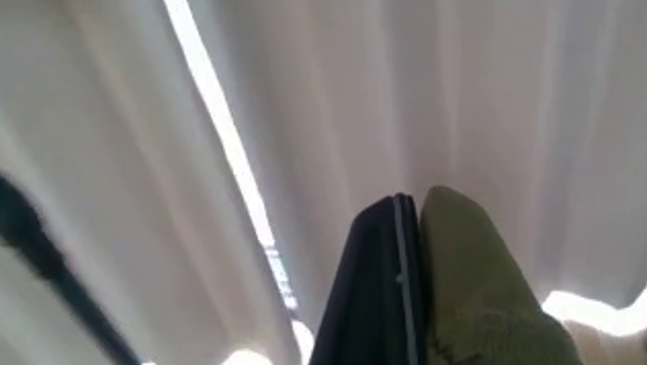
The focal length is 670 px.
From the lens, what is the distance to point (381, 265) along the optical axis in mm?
101

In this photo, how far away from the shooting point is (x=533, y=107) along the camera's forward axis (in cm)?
78.1

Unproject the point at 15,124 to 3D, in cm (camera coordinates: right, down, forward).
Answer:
(-33.6, -6.3, 76.5)

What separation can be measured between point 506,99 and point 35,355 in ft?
2.944

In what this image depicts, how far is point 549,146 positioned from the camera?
0.831 m

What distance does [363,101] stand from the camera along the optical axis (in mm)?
787

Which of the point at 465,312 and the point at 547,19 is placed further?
the point at 547,19

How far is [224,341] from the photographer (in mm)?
1187

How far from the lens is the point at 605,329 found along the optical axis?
114.3cm

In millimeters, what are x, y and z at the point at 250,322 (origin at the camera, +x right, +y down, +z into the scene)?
(-121, 231, 1111)

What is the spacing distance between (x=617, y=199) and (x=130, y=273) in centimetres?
71.1

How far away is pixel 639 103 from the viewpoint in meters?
0.814

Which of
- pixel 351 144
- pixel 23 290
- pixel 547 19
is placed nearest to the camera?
pixel 547 19

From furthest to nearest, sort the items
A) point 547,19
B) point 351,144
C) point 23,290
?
point 23,290 → point 351,144 → point 547,19

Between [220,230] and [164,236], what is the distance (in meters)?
0.100

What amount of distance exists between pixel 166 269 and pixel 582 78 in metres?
0.640

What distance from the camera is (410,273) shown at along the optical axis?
99mm

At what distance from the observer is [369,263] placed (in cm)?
10.1

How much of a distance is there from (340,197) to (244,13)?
30.9 centimetres

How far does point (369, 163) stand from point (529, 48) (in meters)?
0.241

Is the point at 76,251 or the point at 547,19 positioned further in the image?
the point at 76,251

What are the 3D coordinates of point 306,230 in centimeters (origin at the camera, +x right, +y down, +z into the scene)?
(-2.5, 6.7, 95.7)

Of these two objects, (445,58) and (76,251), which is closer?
(445,58)
